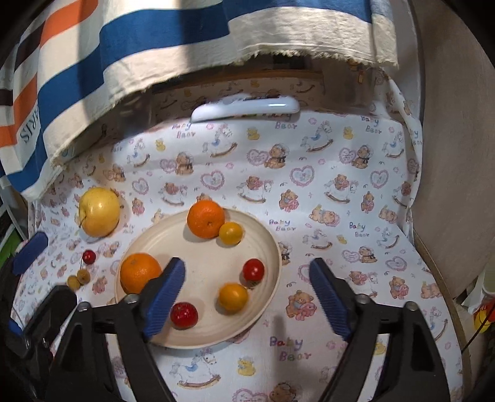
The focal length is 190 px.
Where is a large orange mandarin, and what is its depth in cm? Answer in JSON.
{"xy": [207, 215], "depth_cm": 23.1}
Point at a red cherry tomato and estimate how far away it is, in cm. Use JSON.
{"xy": [184, 316], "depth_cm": 14.5}
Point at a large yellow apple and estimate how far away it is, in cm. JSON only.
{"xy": [98, 204], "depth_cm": 24.6}
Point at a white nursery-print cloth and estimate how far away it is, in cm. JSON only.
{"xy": [332, 186], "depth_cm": 26.4}
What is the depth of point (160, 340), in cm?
12.3
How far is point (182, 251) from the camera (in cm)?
23.5
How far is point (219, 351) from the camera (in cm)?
13.5
